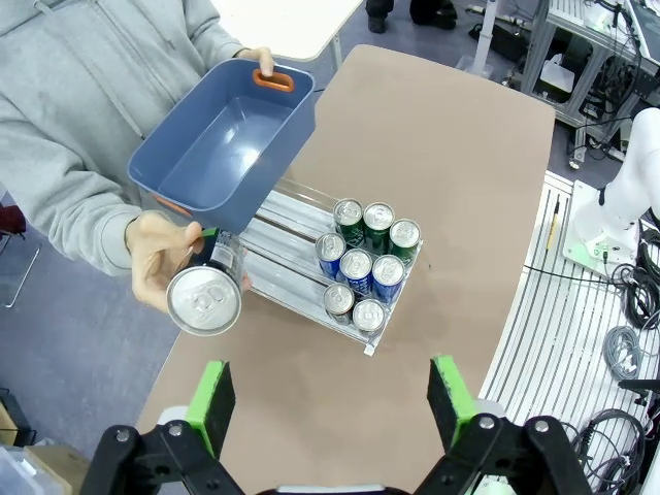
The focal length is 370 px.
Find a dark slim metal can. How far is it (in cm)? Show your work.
Location: (349, 224)
Edge pixels: (335, 224), (363, 222)
Span in pixels = √((363 − 335)² + (224 − 222)²) = 28 px
Actual span ≈ 4.7 cm
Distance = focal length × actual span ÷ span in pixels = 370 × 4.7 ÷ 28 = 62.1 cm
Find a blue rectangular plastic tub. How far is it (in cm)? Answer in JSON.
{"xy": [213, 159], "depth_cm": 59.2}
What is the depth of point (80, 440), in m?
1.471
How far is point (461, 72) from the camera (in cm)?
90.1
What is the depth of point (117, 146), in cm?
53.5
